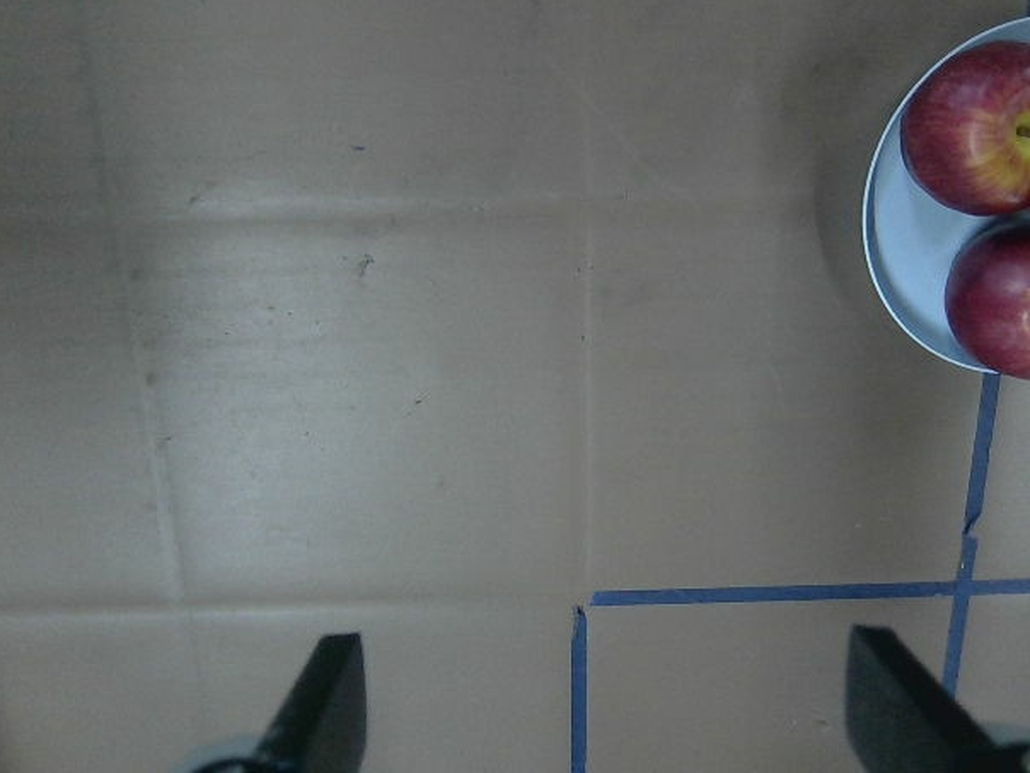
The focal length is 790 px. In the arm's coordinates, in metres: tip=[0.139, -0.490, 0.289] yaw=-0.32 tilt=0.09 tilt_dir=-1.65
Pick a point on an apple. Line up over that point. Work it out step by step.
Apple: at (995, 116)
Where the gripper would land: (556, 371)
Gap right in the picture ≈ 0.192 m
Gap up in the picture ≈ 0.125 m
Picture right, in the arm's axes = (cos(yaw), sin(yaw)) = (cos(-0.32), sin(-0.32)) = (0.949, -0.315)
Picture up, in the arm's axes = (-sin(yaw), cos(yaw)) = (0.315, 0.949)
Move = gap right × picture right + gap up × picture up = 0.192 × (0.949, -0.315) + 0.125 × (0.315, 0.949) = (0.222, 0.058) m
New position = tip + move = (0.139, -0.490) + (0.222, 0.058) = (0.361, -0.432) m
Length of the move = √(0.222² + 0.058²) = 0.229 m
Lined up before moving (within 0.02 m)? 0.229 ≥ 0.02, so no
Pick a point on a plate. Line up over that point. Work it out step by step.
Plate: at (916, 236)
Where the gripper would land: (556, 371)
Gap right in the picture ≈ 0.193 m
Gap up in the picture ≈ 0.071 m
Picture right, in the arm's axes = (cos(yaw), sin(yaw)) = (cos(-0.32), sin(-0.32)) = (0.949, -0.315)
Picture up, in the arm's axes = (-sin(yaw), cos(yaw)) = (0.315, 0.949)
Move = gap right × picture right + gap up × picture up = 0.193 × (0.949, -0.315) + 0.071 × (0.315, 0.949) = (0.206, 0.007) m
New position = tip + move = (0.139, -0.490) + (0.206, 0.007) = (0.345, -0.483) m
Length of the move = √(0.206² + 0.007²) = 0.206 m
Lined up before moving (within 0.02 m)? 0.206 ≥ 0.02, so no
